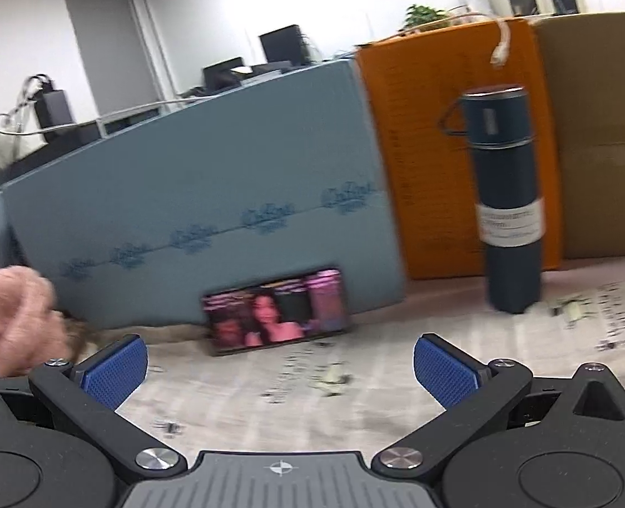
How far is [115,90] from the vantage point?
3.271m

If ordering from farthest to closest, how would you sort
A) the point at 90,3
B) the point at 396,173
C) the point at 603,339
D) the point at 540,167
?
the point at 90,3
the point at 396,173
the point at 540,167
the point at 603,339

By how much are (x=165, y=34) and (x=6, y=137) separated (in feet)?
13.589

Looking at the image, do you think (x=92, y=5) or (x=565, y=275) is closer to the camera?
(x=565, y=275)

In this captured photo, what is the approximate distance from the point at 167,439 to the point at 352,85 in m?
0.386

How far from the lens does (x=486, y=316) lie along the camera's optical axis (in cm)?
40.5

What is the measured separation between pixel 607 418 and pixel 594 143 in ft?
1.367

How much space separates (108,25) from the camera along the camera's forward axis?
3174 mm

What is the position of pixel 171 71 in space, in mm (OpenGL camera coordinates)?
(-1498, 1970, -3990)

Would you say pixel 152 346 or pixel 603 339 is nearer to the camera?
pixel 603 339

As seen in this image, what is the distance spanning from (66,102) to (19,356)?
1.207 ft

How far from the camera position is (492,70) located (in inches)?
14.54

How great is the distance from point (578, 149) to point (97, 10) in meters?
4.108

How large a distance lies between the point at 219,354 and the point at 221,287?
7.9 centimetres

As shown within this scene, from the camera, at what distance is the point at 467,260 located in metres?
0.480

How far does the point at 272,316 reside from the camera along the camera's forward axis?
0.464 m

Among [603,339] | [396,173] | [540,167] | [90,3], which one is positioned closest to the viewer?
[603,339]

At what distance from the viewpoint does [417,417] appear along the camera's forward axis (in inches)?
11.48

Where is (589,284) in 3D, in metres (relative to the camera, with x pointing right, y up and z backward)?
(0.307, -0.036, -0.384)

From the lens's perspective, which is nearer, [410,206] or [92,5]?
[410,206]

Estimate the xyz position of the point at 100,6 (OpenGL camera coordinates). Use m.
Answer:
(-1.980, 2.353, -3.055)

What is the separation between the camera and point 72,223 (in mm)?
446

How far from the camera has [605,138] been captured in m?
0.358
